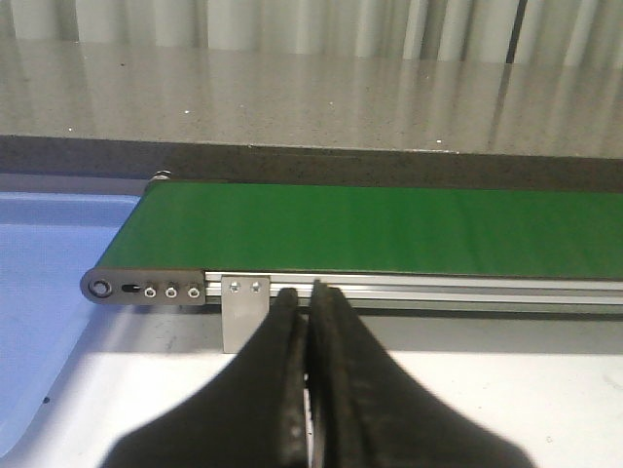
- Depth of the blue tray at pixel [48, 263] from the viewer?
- 43.9 centimetres
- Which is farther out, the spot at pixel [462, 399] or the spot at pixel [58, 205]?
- the spot at pixel [58, 205]
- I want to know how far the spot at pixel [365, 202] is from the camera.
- 43.4 centimetres
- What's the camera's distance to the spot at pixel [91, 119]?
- 53.8 centimetres
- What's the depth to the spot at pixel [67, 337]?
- 32.3 centimetres
